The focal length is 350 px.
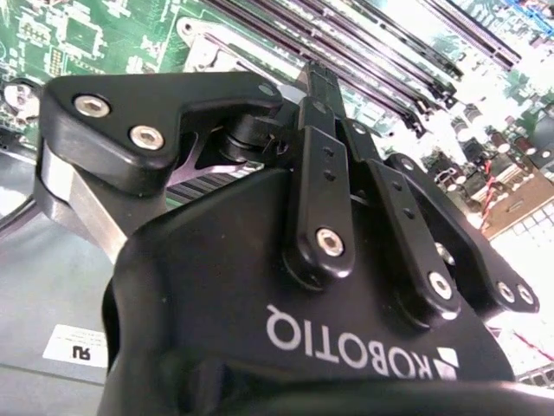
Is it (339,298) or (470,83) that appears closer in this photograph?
(339,298)

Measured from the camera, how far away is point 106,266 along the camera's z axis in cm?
19.8

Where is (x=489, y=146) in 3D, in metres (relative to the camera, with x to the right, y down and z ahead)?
(0.129, -0.037, 0.207)

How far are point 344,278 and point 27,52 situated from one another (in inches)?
8.00

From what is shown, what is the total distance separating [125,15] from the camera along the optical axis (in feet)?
0.535

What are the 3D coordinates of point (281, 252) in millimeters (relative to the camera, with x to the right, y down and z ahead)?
(1, 9, 65)

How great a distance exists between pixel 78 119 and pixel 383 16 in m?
0.147

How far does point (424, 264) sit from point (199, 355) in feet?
0.160

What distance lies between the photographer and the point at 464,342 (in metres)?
0.070

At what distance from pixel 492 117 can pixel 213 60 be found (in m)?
0.159

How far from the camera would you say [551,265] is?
0.605ft

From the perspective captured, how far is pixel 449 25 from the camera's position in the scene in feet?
0.529

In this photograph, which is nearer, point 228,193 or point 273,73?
point 228,193

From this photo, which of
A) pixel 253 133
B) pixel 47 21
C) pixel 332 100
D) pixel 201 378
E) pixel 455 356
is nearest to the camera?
pixel 201 378

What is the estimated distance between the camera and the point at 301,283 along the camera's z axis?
6.2 centimetres

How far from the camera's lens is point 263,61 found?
6.87 inches

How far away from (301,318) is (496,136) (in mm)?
200

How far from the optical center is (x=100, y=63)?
17.9 cm

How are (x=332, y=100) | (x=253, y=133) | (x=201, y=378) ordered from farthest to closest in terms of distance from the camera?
(x=332, y=100) → (x=253, y=133) → (x=201, y=378)

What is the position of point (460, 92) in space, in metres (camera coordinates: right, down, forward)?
(0.092, -0.057, 0.170)

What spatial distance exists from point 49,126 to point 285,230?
5.1cm

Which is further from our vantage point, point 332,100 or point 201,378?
point 332,100

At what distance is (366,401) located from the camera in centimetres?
4.5
